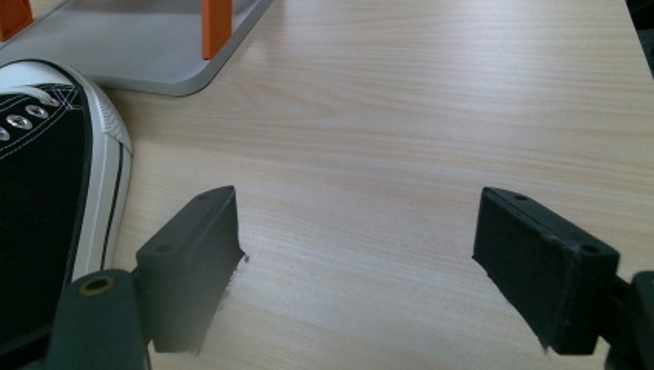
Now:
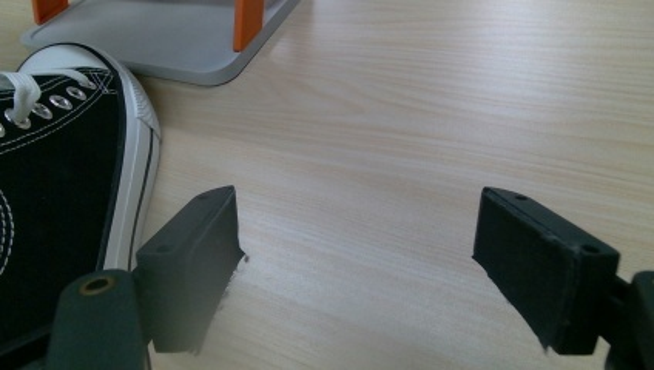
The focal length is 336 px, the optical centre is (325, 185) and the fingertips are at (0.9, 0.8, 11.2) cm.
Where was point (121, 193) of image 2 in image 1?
[89, 211]
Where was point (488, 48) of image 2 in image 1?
[458, 43]
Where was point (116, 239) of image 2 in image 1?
[84, 257]
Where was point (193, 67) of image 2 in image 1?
[162, 77]
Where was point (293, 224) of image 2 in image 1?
[269, 232]
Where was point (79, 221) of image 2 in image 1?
[42, 243]
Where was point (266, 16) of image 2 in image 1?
[235, 22]
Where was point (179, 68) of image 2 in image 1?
[147, 79]
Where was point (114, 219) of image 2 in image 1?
[82, 237]
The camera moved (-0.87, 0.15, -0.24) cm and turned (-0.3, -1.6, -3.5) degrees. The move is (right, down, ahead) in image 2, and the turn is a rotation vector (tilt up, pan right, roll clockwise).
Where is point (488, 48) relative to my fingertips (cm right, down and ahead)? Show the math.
Match in image 1: (458, 43)
Lens distortion: small
Without the rotation = (458, 43) rotated by (0.3, 1.6, 3.5) degrees = (478, 48)
Disparity in x = 478 - 488 = -10 px
Pixels from centre = 478 - 325 = 153 px
Depth = (focal length * move right - pixels from centre * move ahead) / disparity = (336 * (-0.87) - 153 * (-0.24)) / (-10) = (-292.32 - (-36.72)) / (-10) = -255.6 / (-10) = 25.6 cm
Right of the camera: about 12.5 cm
Down from the camera: about -10.5 cm
From the fingertips = (right, down, depth) - fingertips = (12.5, -10.5, 25.6) - (0.9, 0.8, 11.2) = (11.6, -11.3, 14.4) cm
Between the fingers? no
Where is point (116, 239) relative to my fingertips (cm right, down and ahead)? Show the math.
Match in image 1: (84, 257)
Lens distortion: small
Without the rotation = (84, 257) rotated by (0.3, 1.6, 3.5) degrees = (94, 240)
Disparity in x = 94 - 116 = -22 px
Pixels from centre = 94 - 325 = -231 px
Depth = (focal length * move right - pixels from centre * move ahead) / disparity = (336 * (-0.87) - (-231) * (-0.24)) / (-22) = (-292.32 - 55.44) / (-22) = -347.76 / (-22) = 15.8 cm
Right of the camera = (x - centre x) * depth / focal length = (116 - 325) * 15.8 / 336 = -9.8 cm
Down from the camera = (y - centre y) * depth / focal length = (239 - 185) * 15.8 / 336 = 2.5 cm
From the fingertips = (right, down, depth) - fingertips = (-9.8, 2.5, 15.8) - (0.9, 0.8, 11.2) = (-10.7, 1.7, 4.6) cm
Between the fingers? no
